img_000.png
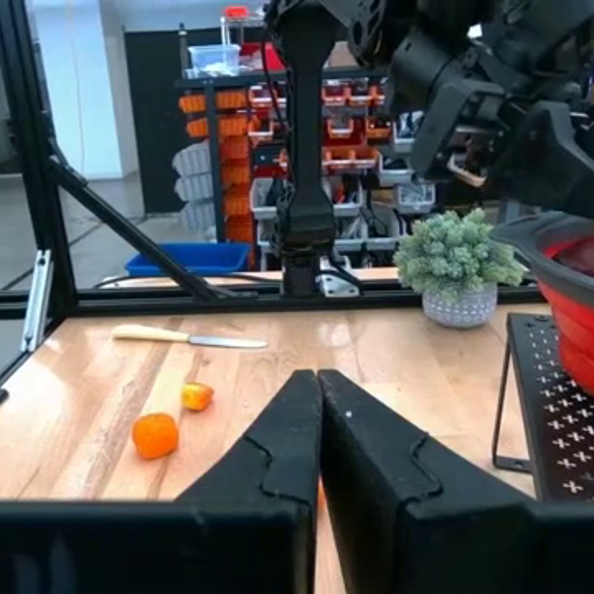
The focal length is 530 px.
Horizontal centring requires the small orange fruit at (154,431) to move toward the right.
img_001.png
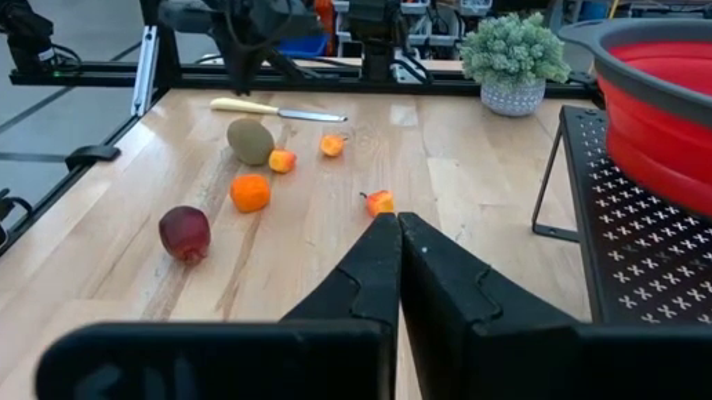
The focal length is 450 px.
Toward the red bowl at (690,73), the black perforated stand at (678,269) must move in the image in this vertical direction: up.
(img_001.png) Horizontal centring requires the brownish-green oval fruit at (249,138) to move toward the right.
